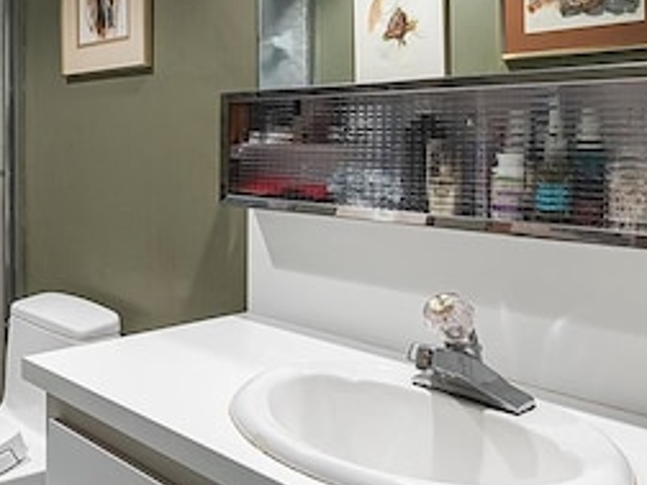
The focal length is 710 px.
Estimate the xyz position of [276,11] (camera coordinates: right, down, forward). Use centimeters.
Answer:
(-10, -51, 155)

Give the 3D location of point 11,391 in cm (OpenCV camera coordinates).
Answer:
(-89, 44, 197)

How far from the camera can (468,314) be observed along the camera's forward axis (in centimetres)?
121

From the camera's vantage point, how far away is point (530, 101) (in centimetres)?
121

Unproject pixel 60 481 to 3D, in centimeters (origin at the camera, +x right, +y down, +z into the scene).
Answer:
(-44, 40, 119)

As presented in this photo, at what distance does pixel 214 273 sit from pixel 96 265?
1.69ft

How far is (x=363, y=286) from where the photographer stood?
1.47 meters

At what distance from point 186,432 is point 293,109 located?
73cm

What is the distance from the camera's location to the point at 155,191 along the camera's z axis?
1901mm

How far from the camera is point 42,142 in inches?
87.8

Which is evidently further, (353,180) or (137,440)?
(353,180)

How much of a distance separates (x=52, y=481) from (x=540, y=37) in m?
1.08

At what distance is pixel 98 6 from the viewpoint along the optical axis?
1937 mm

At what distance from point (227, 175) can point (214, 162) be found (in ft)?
0.66

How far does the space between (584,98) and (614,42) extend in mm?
97

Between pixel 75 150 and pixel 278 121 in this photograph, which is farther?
pixel 75 150

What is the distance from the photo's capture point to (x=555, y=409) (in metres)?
1.19

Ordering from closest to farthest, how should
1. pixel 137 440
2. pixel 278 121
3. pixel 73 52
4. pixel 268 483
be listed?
pixel 268 483, pixel 137 440, pixel 278 121, pixel 73 52

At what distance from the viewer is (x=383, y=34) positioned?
4.53 feet

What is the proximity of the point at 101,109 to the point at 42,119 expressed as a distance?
1.13 feet

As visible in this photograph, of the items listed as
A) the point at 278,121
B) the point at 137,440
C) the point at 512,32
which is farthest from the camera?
the point at 278,121

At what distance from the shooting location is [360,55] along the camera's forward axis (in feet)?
4.63

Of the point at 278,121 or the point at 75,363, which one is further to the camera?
the point at 278,121
